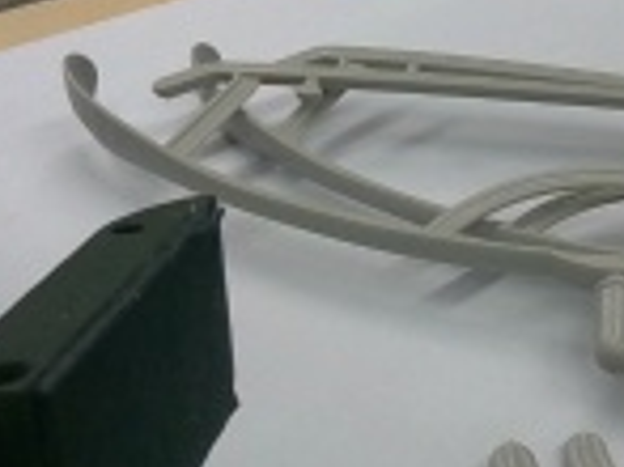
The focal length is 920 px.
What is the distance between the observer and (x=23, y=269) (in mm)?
327

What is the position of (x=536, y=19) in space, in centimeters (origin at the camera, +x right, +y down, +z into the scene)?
(11.3, -10.8, 44.8)

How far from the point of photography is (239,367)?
0.914 ft

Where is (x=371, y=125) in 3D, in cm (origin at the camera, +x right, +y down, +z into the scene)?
(2.5, -4.4, 38.0)

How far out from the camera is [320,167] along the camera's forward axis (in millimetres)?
334

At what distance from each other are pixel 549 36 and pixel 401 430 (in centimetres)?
25.1

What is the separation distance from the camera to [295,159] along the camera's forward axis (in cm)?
34.1

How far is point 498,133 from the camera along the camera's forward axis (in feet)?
1.21

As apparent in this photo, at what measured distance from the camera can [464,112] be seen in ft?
1.25

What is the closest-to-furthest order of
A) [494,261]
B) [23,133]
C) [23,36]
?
1. [494,261]
2. [23,133]
3. [23,36]

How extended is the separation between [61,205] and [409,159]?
0.13 m

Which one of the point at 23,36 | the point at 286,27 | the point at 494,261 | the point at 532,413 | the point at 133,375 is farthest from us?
the point at 23,36

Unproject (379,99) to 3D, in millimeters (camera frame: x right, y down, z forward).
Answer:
(30, -57, 396)

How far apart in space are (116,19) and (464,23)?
17.3 centimetres

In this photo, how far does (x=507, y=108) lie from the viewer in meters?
0.38

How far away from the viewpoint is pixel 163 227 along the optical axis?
0.10m

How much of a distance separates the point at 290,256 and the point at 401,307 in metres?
0.05

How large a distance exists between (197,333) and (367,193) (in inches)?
9.10

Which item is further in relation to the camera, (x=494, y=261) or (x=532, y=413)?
(x=494, y=261)

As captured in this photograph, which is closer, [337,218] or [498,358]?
[498,358]

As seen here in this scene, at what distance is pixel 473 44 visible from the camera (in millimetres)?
431

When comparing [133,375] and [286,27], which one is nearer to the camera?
[133,375]
